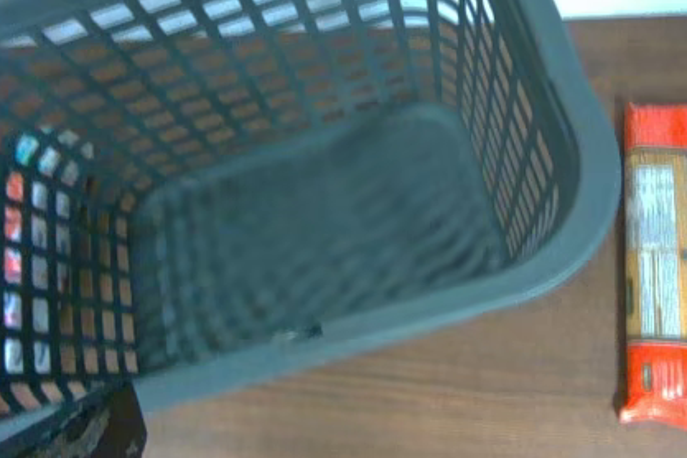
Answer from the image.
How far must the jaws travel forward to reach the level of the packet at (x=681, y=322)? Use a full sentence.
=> Ignoring sideways offset, the packet at (x=681, y=322) is ahead of the fingertips along the gripper's pointing direction by 0.306 m.
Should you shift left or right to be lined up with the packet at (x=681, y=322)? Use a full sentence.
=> Relative to the end effector, the packet at (x=681, y=322) falls on the right.
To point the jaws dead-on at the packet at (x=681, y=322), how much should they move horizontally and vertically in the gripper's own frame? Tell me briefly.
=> Move the gripper 0.217 m right and 0.203 m down.
